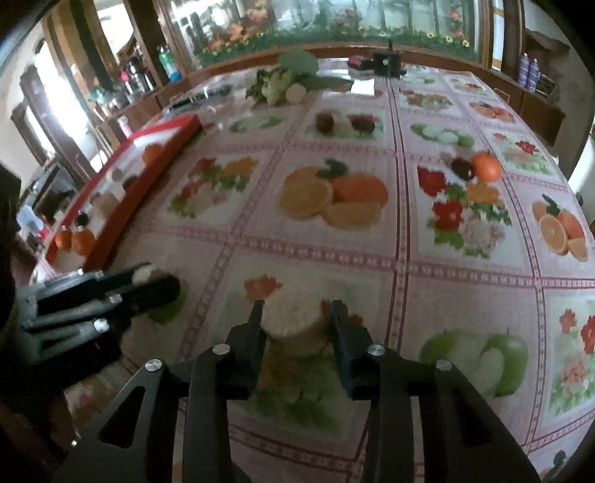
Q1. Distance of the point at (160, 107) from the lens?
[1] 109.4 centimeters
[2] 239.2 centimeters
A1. [1]

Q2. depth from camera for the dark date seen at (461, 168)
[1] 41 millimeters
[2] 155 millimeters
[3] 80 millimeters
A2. [2]

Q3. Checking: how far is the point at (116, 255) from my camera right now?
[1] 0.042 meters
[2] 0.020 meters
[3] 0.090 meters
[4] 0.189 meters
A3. [4]

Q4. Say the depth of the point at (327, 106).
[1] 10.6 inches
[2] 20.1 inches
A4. [1]

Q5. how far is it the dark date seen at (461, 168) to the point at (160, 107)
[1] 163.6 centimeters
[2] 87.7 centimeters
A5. [1]

